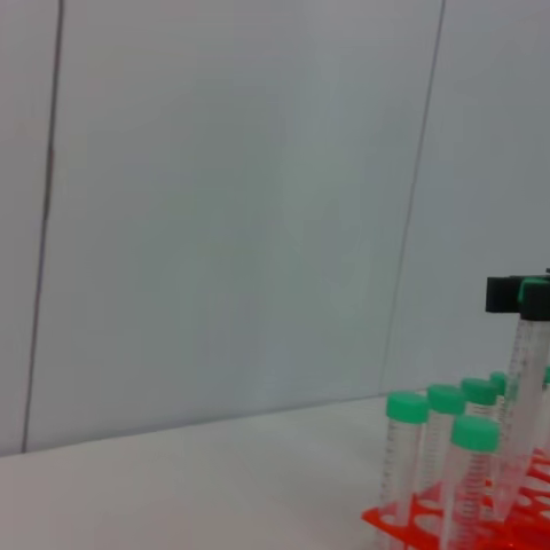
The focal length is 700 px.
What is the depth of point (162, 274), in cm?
54.9
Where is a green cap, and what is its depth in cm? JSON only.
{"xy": [473, 432], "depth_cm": 32.7}
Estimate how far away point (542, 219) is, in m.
0.863
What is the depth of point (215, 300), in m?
0.587
